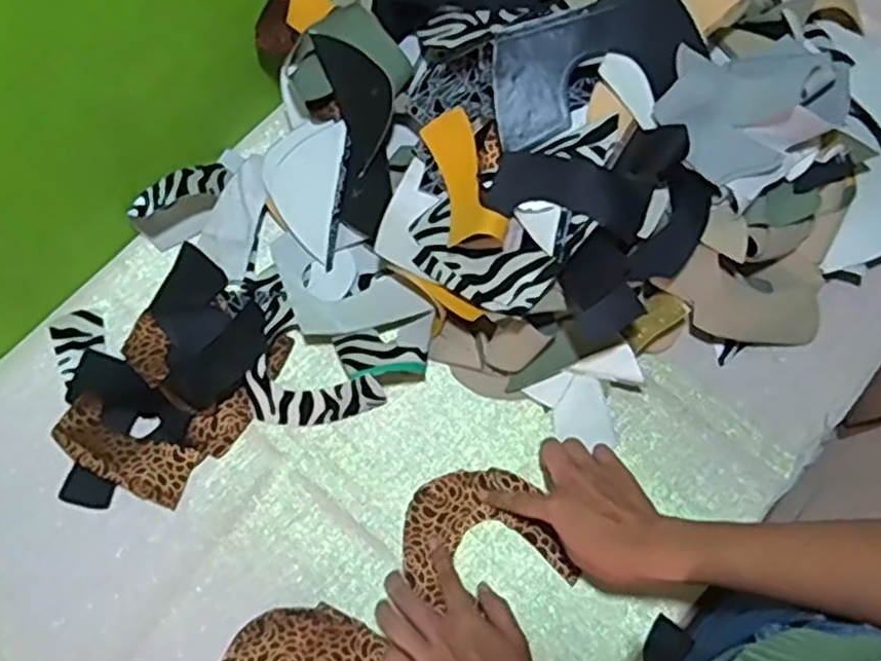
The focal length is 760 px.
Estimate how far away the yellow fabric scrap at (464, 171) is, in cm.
64.1
